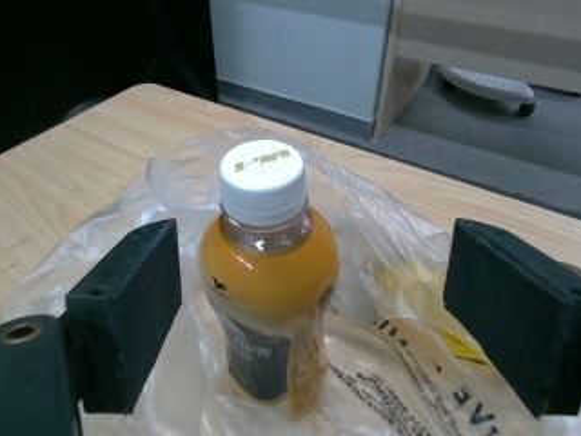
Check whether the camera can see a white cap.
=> Yes.
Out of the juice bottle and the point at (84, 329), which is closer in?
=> The closer one is the point at (84, 329).
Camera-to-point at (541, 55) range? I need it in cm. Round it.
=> 112 cm, roughly.
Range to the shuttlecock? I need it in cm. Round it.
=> I'd need a view that shows the shuttlecock, and this one doesn't.
